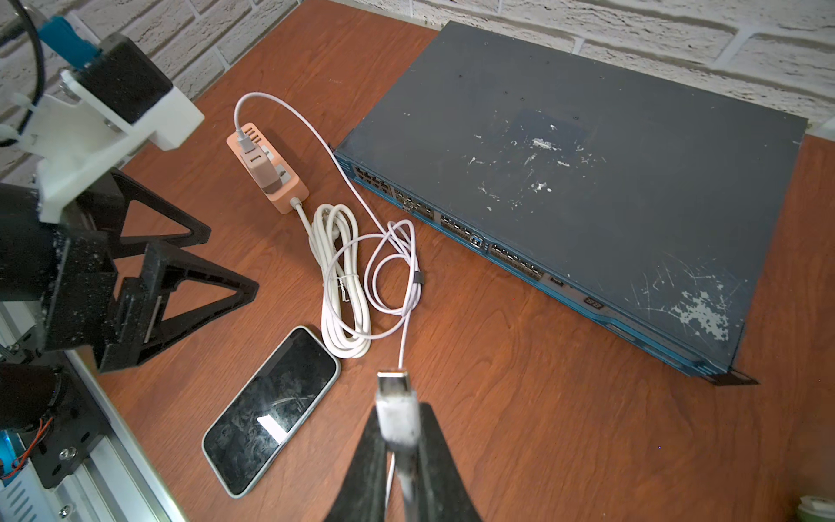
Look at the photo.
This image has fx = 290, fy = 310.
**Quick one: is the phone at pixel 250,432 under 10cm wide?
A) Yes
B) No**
A

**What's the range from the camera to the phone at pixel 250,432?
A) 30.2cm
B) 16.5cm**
A

